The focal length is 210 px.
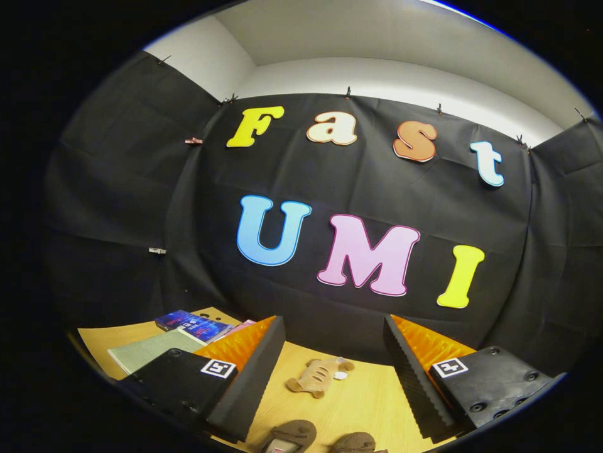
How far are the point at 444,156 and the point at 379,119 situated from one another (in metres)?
0.371

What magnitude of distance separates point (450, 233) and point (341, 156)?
59.0 centimetres

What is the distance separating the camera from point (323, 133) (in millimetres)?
901

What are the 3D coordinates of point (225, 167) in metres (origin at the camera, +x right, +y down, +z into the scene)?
(-0.443, -0.381, 1.071)

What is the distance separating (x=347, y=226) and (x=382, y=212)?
0.148 m

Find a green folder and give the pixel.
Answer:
(151, 348)

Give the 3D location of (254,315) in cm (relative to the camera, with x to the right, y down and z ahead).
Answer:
(-24.0, 47.6, 88.3)

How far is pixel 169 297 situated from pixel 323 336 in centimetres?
96.8

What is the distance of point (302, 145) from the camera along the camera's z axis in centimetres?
92.1

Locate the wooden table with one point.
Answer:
(364,403)

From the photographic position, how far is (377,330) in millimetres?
672

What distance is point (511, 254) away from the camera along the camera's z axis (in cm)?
51.7

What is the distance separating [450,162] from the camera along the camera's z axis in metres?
0.671

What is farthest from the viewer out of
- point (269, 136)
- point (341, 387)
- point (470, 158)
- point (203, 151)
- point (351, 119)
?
point (203, 151)

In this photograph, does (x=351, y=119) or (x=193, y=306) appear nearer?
(x=351, y=119)

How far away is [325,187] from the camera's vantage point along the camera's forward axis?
84.3 cm

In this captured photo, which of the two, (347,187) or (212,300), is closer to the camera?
(347,187)

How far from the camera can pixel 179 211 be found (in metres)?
1.108

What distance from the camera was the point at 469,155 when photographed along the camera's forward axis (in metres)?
0.637
